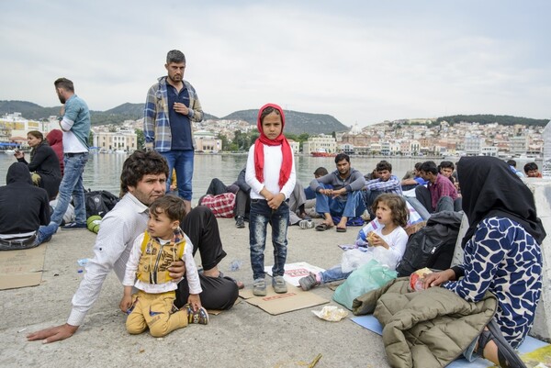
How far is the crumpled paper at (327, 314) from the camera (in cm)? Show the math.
Edges: (311, 311), (348, 315)
Physical size: about 27.2 cm
Size in the image = sqrt((348 - 311)^2 + (315 - 311)^2) = 37 px
Focal length: about 400 px
Depth = focal length * physical size / size in the image = 400 * 27.2 / 37 = 294.1 cm
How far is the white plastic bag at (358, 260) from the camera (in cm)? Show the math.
Edges: (340, 265), (371, 252)
Physical size: about 32.1 cm
Size in the image = sqrt((371 - 340)^2 + (265 - 252)^2) = 34 px
Depth = focal length * physical size / size in the image = 400 * 32.1 / 34 = 377.6 cm
